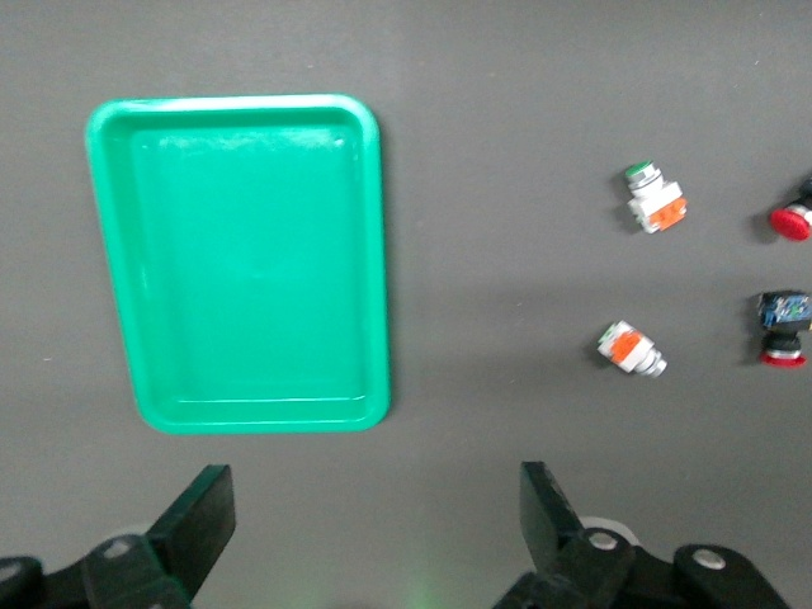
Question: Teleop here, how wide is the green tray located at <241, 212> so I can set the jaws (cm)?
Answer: 26.4 cm

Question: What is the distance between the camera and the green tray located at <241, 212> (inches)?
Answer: 19.0 in

